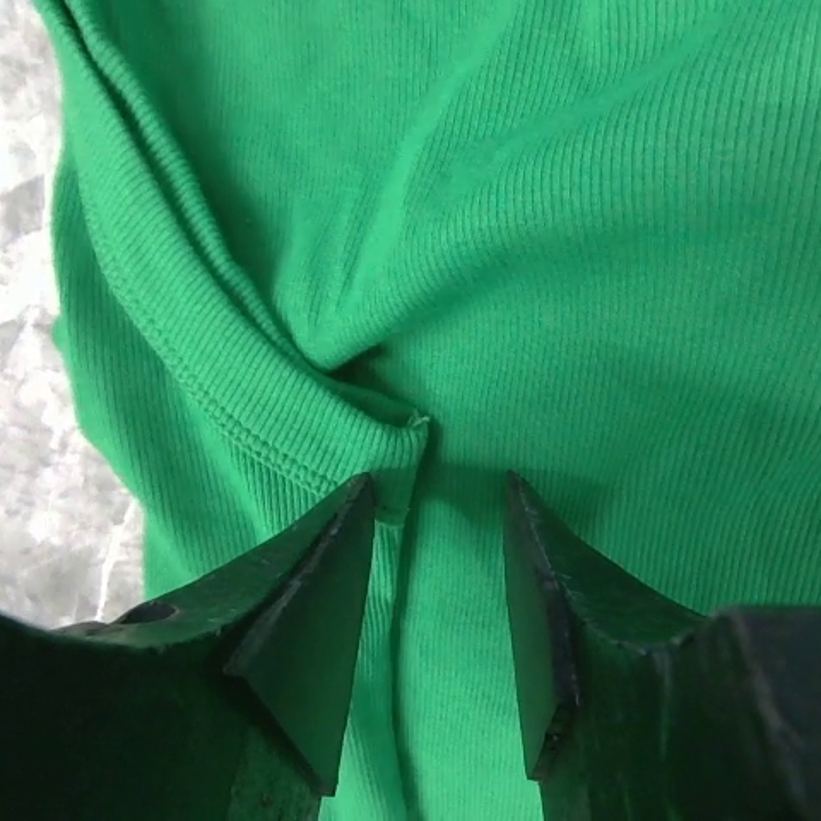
Measured only along the gripper's pointing direction, how far away from the fingertips is the green fabric @ (x=649, y=255)?
About 1.2 cm, forward only.
Is the green fabric @ (x=649, y=255) located on the left relative to the gripper in this image? Answer yes or no.
No
